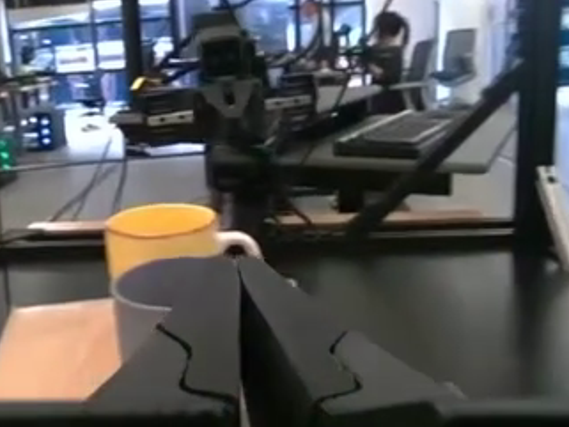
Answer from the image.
sensor-to-point (82, 16) distance (centimetres) = 505
closer to viewer point (20, 38) vs point (552, 163) = point (552, 163)
point (22, 133) distance to camera (centimetres) = 499
point (187, 349) distance from viewpoint (centimetres) = 7
additional distance point (38, 38) beyond point (350, 202) (centimetres) = 386
